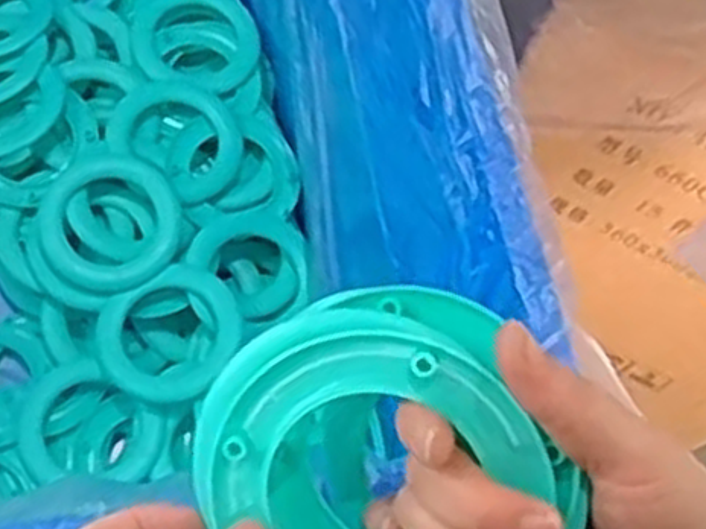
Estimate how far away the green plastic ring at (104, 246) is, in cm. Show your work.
Opposite edges: (106, 154), (106, 297)
Real span ≈ 10.8 cm
Apparent span = 297 − 154 = 143 px
Focal length ≈ 1070 px
Depth = focal length × real span / apparent span = 1070 × 10.8 / 143 = 80.8 cm
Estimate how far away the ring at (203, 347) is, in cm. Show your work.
Opposite edges: (95, 333), (242, 333)
Real span ≈ 10.7 cm
Apparent span = 242 − 95 = 147 px
Depth = focal length × real span / apparent span = 1070 × 10.7 / 147 = 77.9 cm
